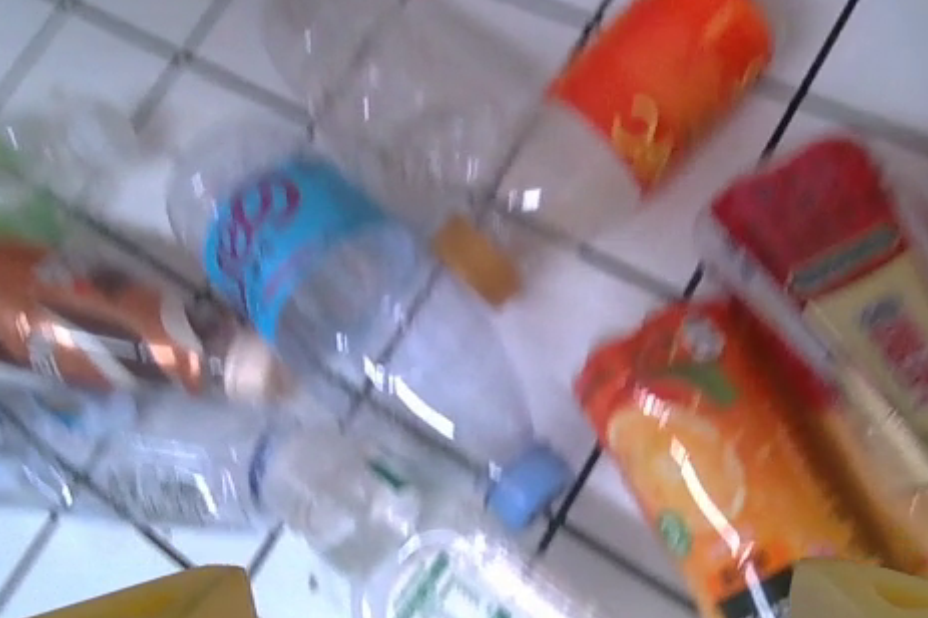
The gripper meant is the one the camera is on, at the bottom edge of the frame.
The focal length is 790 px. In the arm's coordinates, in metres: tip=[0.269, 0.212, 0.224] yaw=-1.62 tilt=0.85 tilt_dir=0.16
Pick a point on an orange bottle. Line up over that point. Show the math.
Orange bottle: pixel (668, 65)
Going straight down, the gripper lands at: (656, 608)
Gap right in the image ≈ 0.023 m
Gap up in the image ≈ 0.183 m
Image right, in the arm's axes = (cos(yaw), sin(yaw)) = (cos(-1.62), sin(-1.62)) = (-0.049, -0.999)
Image up, in the arm's axes = (-sin(yaw), cos(yaw)) = (0.999, -0.049)
Move = gap right × image right + gap up × image up = 0.023 × (-0.049, -0.999) + 0.183 × (0.999, -0.049) = (0.182, -0.032) m
New position = tip + move = (0.269, 0.212) + (0.182, -0.032) = (0.451, 0.180) m
Distance to move = √(0.182² + (-0.032)²) = 0.185 m
Lined up to begin with (within 0.02 m)? 0.185 ≥ 0.02, so no
